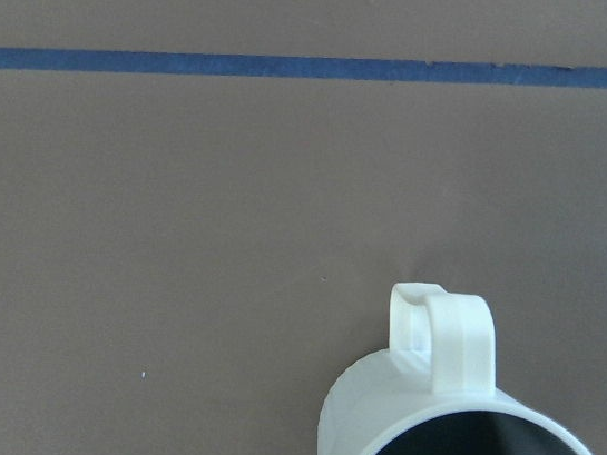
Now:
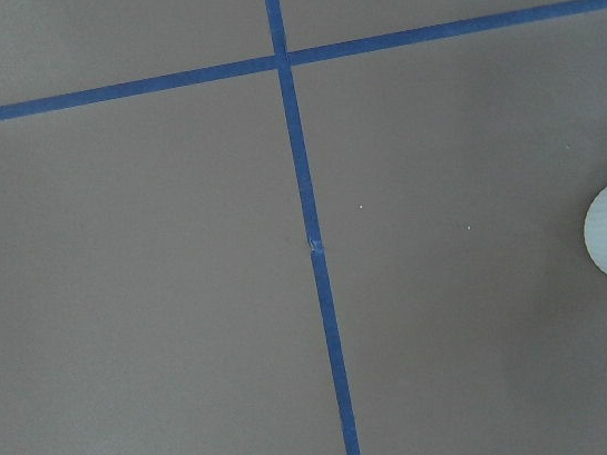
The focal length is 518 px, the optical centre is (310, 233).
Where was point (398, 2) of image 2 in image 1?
[108, 7]
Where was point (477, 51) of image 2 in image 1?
[212, 105]
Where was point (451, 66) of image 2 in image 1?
[169, 118]
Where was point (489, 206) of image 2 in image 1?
[183, 346]
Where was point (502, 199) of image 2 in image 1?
[206, 340]
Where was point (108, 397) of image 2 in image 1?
out of view
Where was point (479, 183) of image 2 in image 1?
[175, 306]
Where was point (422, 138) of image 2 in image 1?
[101, 219]
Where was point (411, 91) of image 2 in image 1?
[99, 144]
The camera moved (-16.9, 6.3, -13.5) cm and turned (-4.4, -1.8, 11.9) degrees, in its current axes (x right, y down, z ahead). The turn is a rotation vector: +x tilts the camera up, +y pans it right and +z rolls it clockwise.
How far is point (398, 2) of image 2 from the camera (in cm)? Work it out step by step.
In image 1: (108, 7)
Lens distortion: small
Without the rotation = (108, 7) rotated by (4.4, 1.8, -11.9) degrees = (73, 8)
Disparity in x = 73 - 398 = -325 px
Pixels from centre = 73 - 310 = -237 px
Depth = (focal length * move right - pixels from centre * move ahead) / disparity = (518 * (-16.9) - (-237) * (-13.5)) / (-325) = (-8754.2 - 3199.5) / (-325) = -11953.7 / (-325) = 36.8 cm
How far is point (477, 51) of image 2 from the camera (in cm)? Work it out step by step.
In image 1: (212, 105)
Lens distortion: small
Without the rotation = (212, 105) rotated by (4.4, 1.8, -11.9) degrees = (198, 85)
Disparity in x = 198 - 477 = -279 px
Pixels from centre = 198 - 310 = -112 px
Depth = (focal length * move right - pixels from centre * move ahead) / disparity = (518 * (-16.9) - (-112) * (-13.5)) / (-279) = (-8754.2 - 1512) / (-279) = -10266.2 / (-279) = 36.8 cm
